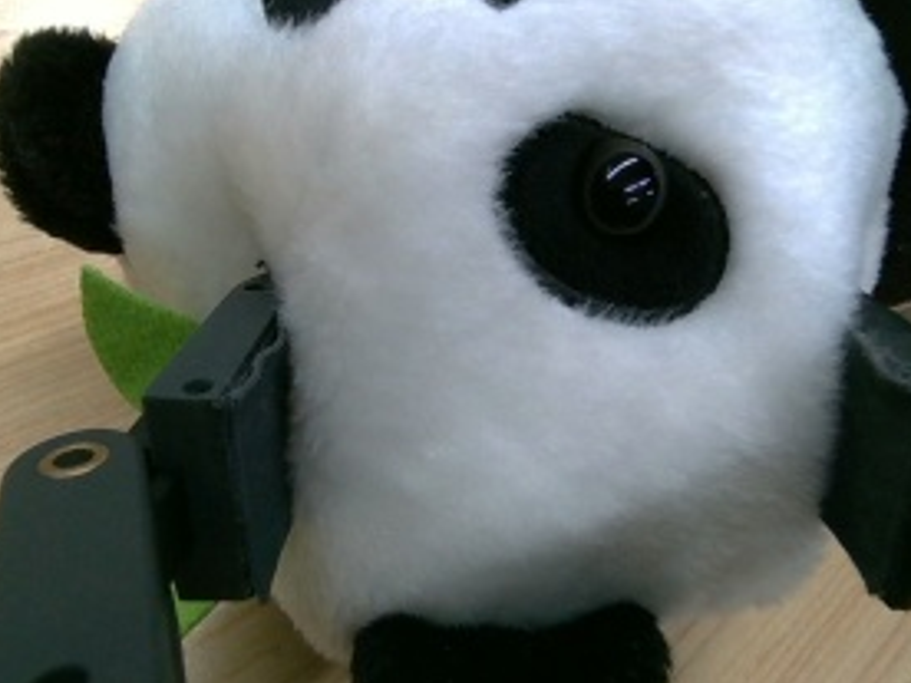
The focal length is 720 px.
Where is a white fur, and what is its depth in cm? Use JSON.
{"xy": [559, 460], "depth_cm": 7.3}
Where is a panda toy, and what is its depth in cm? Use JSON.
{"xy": [575, 140], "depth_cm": 7.3}
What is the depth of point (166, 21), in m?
0.092
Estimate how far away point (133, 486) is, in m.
0.064
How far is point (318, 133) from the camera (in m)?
0.080
